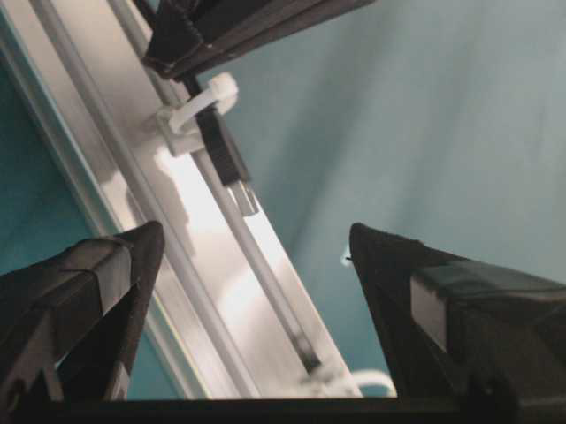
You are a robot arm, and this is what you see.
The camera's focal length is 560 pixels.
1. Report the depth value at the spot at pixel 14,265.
around 20.4cm
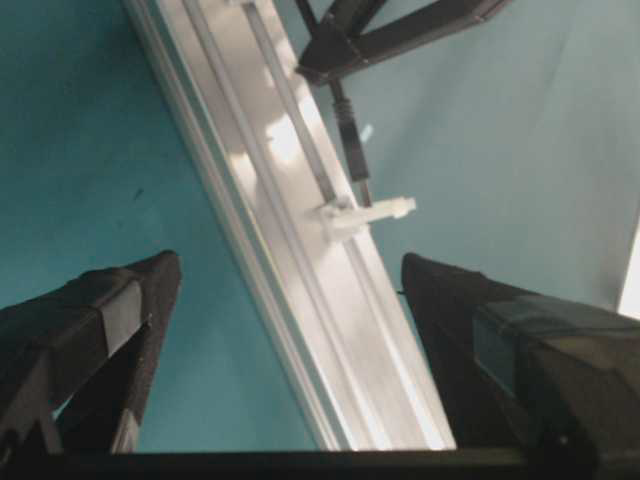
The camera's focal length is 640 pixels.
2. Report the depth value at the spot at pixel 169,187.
around 28.4cm
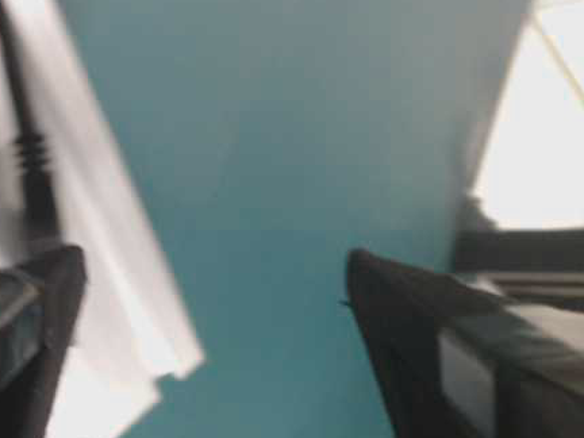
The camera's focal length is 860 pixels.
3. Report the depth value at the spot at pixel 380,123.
around 34.1cm
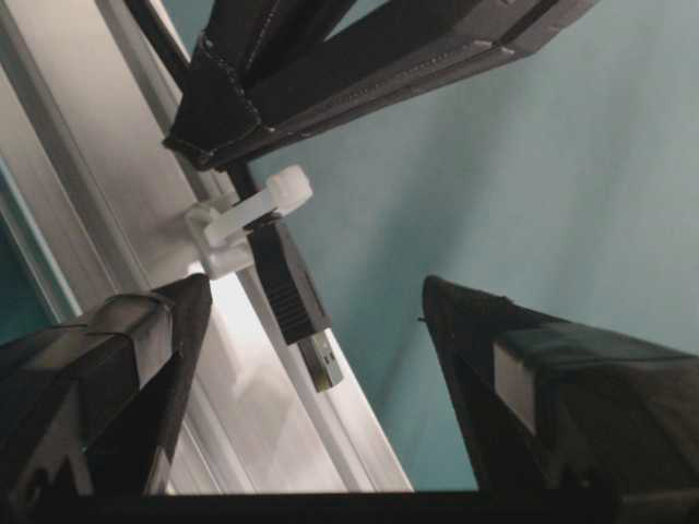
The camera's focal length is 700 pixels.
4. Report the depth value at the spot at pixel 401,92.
around 12.3cm
